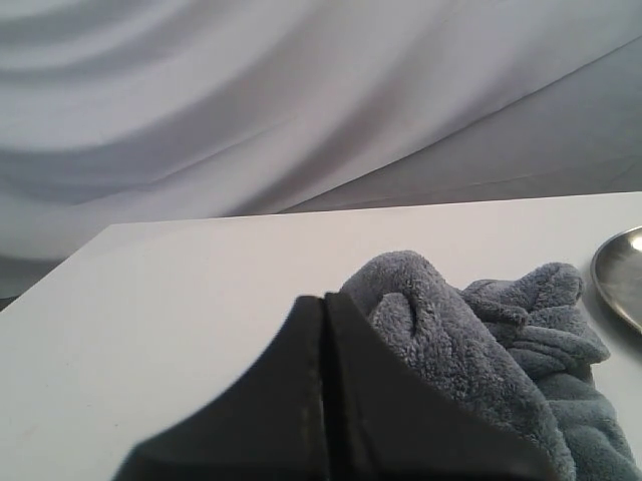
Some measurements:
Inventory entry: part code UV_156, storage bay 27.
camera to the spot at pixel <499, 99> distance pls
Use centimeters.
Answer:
100.5
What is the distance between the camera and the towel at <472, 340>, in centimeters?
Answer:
26.2
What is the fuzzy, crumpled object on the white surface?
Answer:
It is a grey towel.
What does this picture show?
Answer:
A crumpled grey towel lies on a white table beside a partly visible metal dish, with pale draped fabric behind and a dark gripper in the foreground.
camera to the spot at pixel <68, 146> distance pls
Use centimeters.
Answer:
121.6
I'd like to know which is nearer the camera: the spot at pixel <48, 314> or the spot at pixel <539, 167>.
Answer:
spot at pixel <48, 314>
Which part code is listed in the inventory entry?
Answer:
The part code listed is UV_156.
